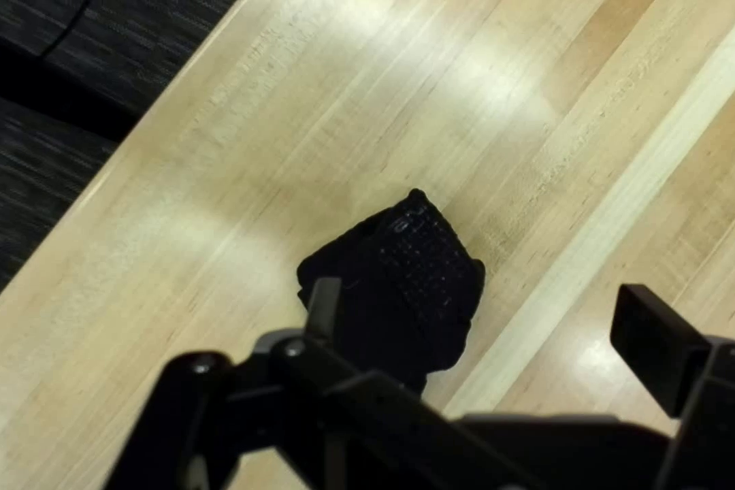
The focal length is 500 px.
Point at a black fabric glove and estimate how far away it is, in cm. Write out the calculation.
Pixel: (404, 266)
Edges: (346, 232), (455, 362)
Size in the image = sqrt((455 - 346)^2 + (362 - 232)^2) = 170 px
Real size ≈ 10.0 cm
Depth = focal length * real size / size in the image = 500 * 10.0 / 170 = 29.4 cm
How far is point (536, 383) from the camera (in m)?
0.322
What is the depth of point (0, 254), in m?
1.224
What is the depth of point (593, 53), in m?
0.324
